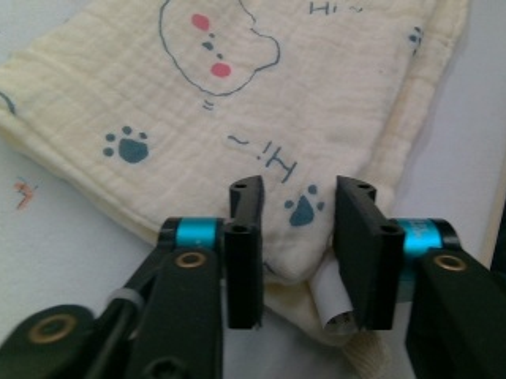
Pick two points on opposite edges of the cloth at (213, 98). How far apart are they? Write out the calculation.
Actual span ≈ 14.2 cm
Edge pixels: (49, 34), (399, 172)
Apparent span = √((399 - 49)² + (172 - 34)²) = 376 px
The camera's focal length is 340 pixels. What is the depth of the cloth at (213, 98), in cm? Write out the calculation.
Depth = focal length × actual span / apparent span = 340 × 14.2 / 376 = 12.8 cm
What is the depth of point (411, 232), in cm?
7.9
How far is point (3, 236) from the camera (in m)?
0.113
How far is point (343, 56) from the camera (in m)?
0.154
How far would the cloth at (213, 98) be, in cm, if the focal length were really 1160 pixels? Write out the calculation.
Depth = focal length × actual span / apparent span = 1160 × 14.2 / 376 = 43.8 cm
